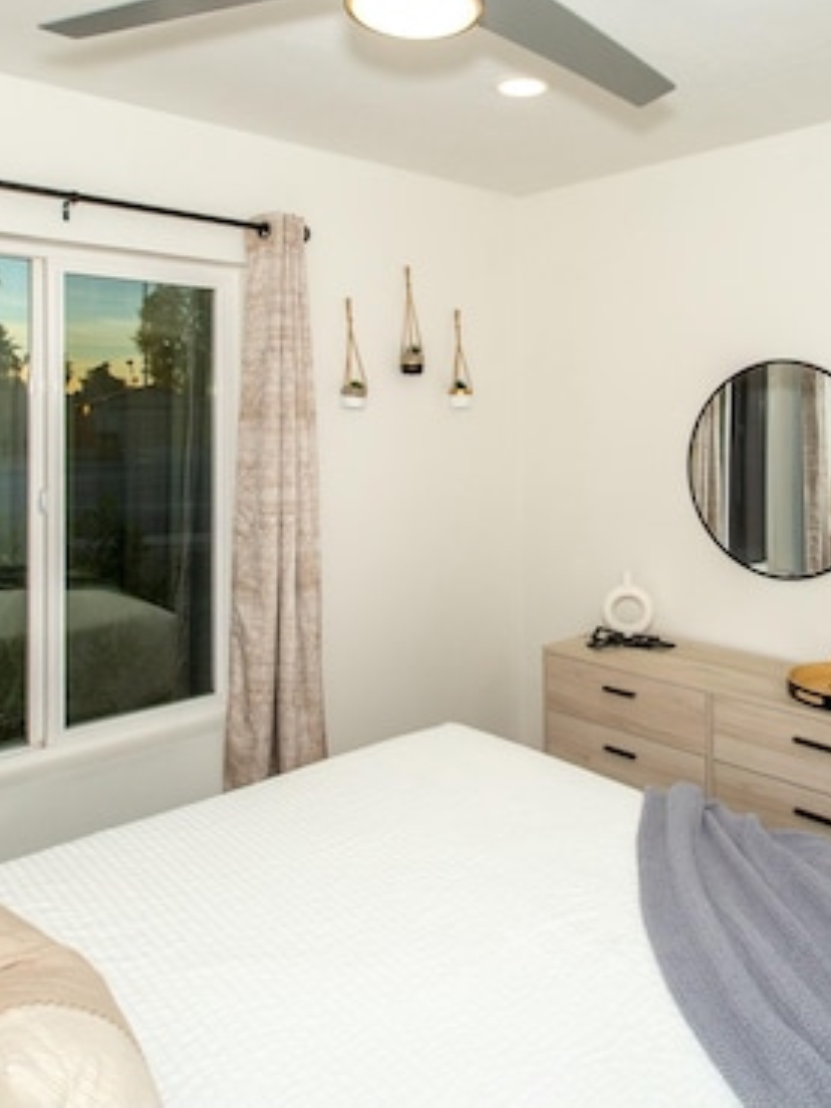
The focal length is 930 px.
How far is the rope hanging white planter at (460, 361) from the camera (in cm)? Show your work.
Endpoints: (461, 310), (454, 407)
Physical size ~ 39.4 cm
Size in pixels = sqrt((461 - 454)**2 + (407 - 310)**2) = 97 px
Depth = focal length * physical size / size in pixels = 930 * 39.4 / 97 = 377.8 cm
